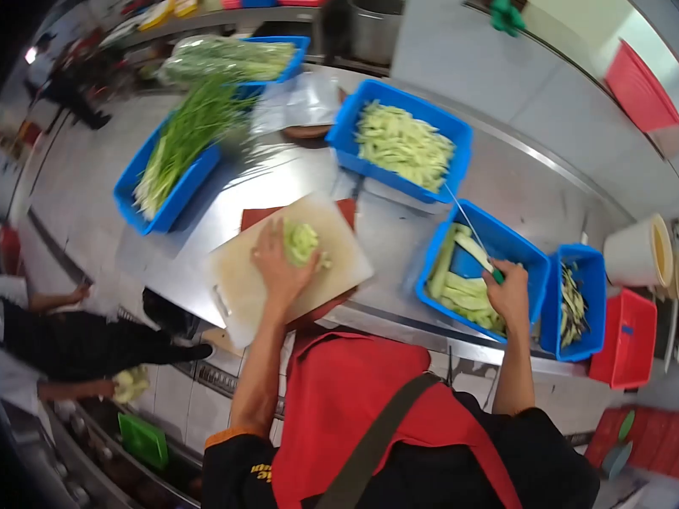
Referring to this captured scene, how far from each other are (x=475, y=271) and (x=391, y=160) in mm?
334

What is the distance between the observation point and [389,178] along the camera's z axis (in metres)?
0.549

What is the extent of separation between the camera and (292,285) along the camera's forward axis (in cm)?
49.0

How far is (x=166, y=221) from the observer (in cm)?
55.9

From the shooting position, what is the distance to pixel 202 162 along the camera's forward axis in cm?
52.5

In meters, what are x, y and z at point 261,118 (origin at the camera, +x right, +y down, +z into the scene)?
(-0.210, -0.352, 0.595)

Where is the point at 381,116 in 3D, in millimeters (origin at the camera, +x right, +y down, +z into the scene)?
(95, -335, 562)

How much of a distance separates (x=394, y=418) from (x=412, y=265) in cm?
39.5

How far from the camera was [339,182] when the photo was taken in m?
0.606

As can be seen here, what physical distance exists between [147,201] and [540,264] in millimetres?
1022

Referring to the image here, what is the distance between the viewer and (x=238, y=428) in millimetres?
305

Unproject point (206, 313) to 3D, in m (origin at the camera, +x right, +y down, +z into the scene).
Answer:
(-0.318, 0.138, 0.552)

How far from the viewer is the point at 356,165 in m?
0.571

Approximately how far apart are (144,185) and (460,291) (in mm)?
858

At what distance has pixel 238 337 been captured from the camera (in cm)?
54.1

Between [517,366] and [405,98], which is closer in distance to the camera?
[517,366]

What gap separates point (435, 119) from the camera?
0.552 meters

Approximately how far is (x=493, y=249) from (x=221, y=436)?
2.281ft

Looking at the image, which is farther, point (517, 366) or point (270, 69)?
point (270, 69)

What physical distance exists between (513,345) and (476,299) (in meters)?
0.182
